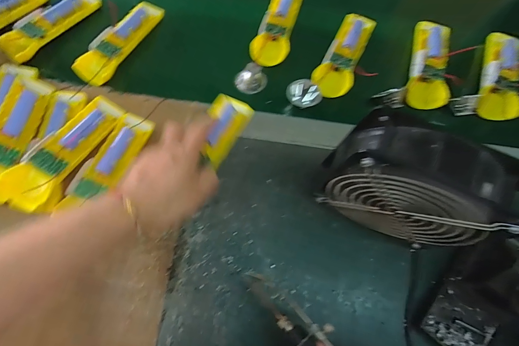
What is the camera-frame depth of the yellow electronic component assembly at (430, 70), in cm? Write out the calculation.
Edge pixels: (427, 20), (426, 110)
Real size parallel to the image plane ≈ 12.6 cm
Size in pixels = sqrt((427 - 426)^2 + (110 - 20)^2) = 90 px
Focal length ≈ 290 px
Distance from the camera = focal length * real size / size in pixels = 290 * 12.6 / 90 = 40.6 cm
